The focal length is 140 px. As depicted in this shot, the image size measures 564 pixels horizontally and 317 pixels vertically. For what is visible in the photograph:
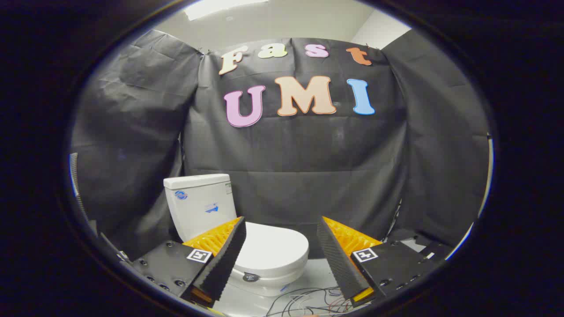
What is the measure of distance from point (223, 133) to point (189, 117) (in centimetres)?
35.2

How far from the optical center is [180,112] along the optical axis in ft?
2.47

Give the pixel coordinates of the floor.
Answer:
(317,277)

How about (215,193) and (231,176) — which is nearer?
(215,193)

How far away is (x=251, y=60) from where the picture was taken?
0.79 m

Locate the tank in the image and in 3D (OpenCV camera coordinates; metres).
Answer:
[200,202], at (-0.348, 0.181, 0.501)

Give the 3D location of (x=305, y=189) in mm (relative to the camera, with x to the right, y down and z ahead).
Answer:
(120, 176, 844)

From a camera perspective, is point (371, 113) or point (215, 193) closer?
point (215, 193)

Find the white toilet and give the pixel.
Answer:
[270,245]

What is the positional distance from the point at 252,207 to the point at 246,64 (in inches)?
46.98

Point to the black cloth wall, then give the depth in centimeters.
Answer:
[308, 176], 84.2 centimeters

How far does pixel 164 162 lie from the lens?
683 mm

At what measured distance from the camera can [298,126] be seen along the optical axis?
80.7 centimetres

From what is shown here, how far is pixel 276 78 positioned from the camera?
77.4 cm

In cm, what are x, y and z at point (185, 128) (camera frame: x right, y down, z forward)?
(-74.6, -30.8, 85.6)

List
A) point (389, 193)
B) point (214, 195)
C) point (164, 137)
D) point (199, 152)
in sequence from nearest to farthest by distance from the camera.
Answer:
1. point (214, 195)
2. point (164, 137)
3. point (389, 193)
4. point (199, 152)

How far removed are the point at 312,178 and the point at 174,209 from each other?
0.73 metres

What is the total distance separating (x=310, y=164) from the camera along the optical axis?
2.742ft

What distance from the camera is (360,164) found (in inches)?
31.54

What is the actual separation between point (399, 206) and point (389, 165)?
371mm

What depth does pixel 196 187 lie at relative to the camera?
498 mm
